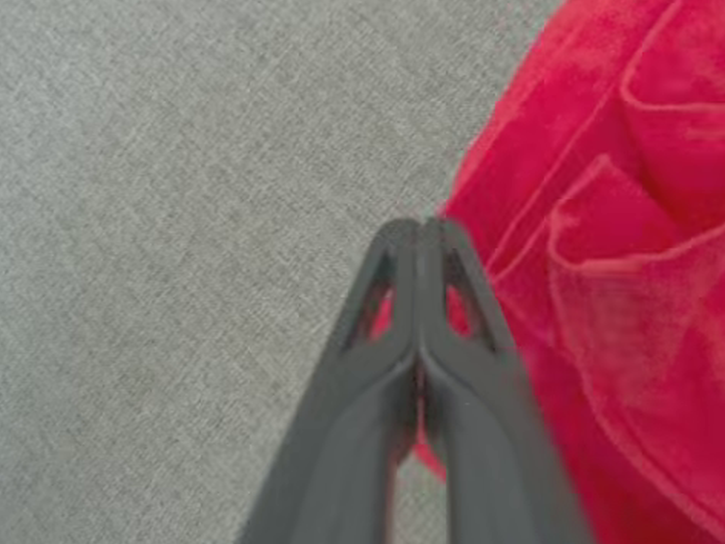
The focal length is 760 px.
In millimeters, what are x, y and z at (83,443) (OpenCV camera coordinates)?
(-75, 45, 221)

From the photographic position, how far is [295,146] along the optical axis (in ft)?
0.640

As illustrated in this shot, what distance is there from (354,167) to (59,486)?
121 millimetres

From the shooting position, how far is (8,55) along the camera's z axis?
22.7cm

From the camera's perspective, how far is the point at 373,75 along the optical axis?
18.9 cm

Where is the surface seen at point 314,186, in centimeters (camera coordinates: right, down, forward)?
(-1.2, -2.2, 19.4)

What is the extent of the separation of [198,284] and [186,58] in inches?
2.41

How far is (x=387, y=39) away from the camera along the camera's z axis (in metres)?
0.187

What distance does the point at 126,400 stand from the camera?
21.6 centimetres

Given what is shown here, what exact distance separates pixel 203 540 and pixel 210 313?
0.189ft

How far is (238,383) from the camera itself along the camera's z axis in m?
0.203

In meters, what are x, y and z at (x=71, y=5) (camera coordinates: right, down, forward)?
(-0.085, -0.078, 0.219)

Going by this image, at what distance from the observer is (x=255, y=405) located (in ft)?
0.661

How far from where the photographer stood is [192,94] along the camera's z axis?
20.5 cm

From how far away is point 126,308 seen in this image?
8.42 inches

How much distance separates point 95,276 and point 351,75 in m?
0.090

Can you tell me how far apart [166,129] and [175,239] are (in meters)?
0.030
